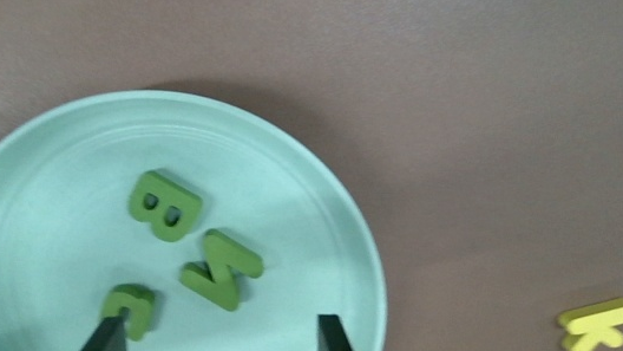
I need the approach-axis distance from the fingertips to the yellow letter at (x=595, y=327). A rough figure will do. Tell me briefly.
Something like 5 centimetres.
To point the jaws dead-on at the pale green plate at (x=26, y=234), how much should they move horizontally and vertically in the tool frame? A rough figure will do. Answer in a sentence.
Move the gripper 9 centimetres to the left and 2 centimetres up.
My fingers vs the yellow letter at (x=595, y=327): how far apart, left to right? A rough figure will do. Tell me briefly.
Roughly 18 centimetres to the right.
Approach-axis distance from fingertips to the pale green plate at (x=26, y=234), please. A rough figure will do. Tell me briefly.
5 centimetres forward.
